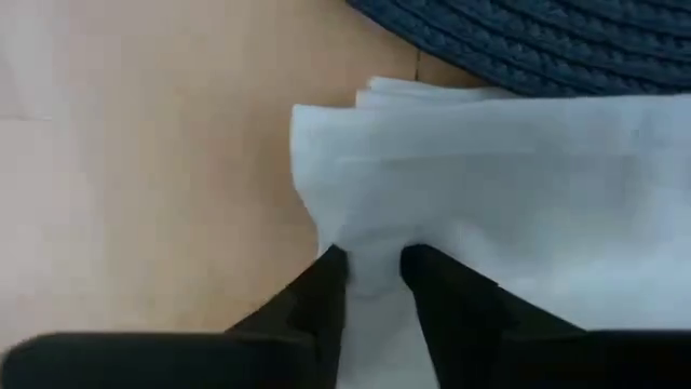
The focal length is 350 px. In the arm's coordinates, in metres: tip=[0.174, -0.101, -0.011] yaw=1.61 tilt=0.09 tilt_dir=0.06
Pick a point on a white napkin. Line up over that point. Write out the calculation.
White napkin: pixel (507, 205)
Going straight down, the gripper lands at: (380, 258)
Gap right in the image ≈ 0.032 m
Gap up in the image ≈ 0.022 m
Image right, in the arm's axes = (cos(yaw), sin(yaw)) = (cos(1.61), sin(1.61)) = (-0.039, 0.999)
Image up, in the arm's axes = (-sin(yaw), cos(yaw)) = (-0.999, -0.039)
Move = gap right × image right + gap up × image up = 0.032 × (-0.039, 0.999) + 0.022 × (-0.999, -0.039) = (-0.023, 0.031) m
New position = tip + move = (0.174, -0.101) + (-0.023, 0.031) = (0.151, -0.070) m
Length of the move = √((-0.023)² + 0.031²) = 0.039 m
Lined up already (within 0.02 m)? 0.039 ≥ 0.02, so no
